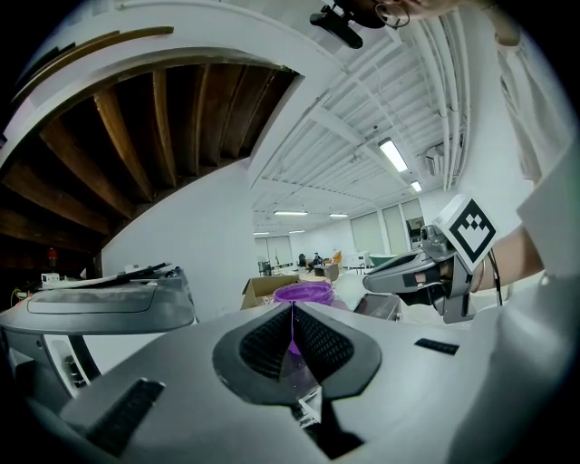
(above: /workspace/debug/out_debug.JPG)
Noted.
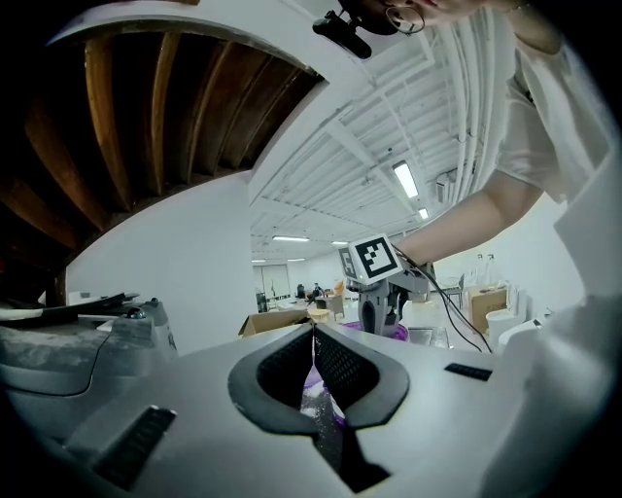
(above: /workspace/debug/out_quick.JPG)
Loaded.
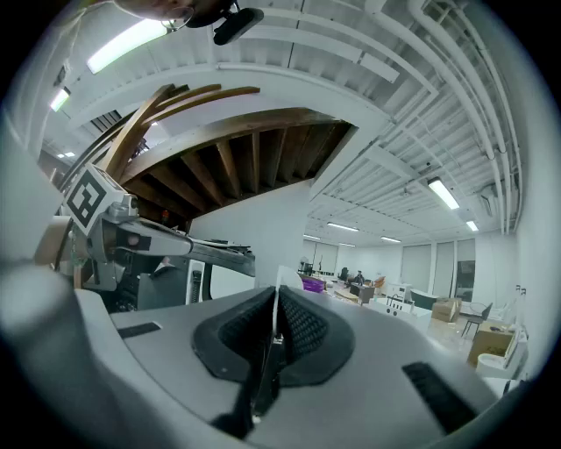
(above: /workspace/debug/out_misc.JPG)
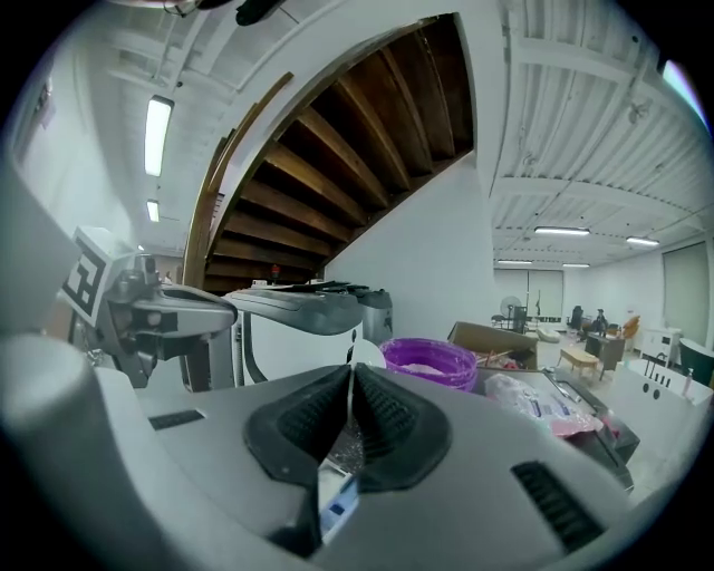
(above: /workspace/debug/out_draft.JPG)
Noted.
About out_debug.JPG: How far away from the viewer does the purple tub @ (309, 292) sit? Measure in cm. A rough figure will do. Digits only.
43
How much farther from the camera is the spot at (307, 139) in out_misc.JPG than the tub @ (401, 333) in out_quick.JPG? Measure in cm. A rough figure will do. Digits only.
99
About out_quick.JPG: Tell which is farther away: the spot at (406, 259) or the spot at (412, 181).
spot at (412, 181)
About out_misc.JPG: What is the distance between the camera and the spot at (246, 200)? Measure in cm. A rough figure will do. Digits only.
201
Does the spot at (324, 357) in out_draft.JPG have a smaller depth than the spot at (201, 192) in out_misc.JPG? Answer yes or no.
yes
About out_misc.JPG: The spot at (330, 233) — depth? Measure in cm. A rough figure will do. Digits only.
459
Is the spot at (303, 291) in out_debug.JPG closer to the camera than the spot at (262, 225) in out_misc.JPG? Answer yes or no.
yes
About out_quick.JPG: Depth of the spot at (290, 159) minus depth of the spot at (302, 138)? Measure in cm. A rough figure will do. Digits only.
24
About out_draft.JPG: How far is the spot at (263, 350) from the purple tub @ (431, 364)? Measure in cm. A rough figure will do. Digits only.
48
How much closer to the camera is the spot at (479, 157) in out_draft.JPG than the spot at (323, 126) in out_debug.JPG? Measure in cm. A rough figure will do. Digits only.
35
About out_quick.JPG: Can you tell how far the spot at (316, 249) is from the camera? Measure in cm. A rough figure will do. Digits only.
507
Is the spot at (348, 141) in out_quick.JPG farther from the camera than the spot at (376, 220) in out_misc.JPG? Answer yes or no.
no
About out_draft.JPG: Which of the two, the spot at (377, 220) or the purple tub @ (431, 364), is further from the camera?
spot at (377, 220)
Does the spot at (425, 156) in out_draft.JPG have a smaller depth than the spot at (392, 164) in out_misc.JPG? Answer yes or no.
yes
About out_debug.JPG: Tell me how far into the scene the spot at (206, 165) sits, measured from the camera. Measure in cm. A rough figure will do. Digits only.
137
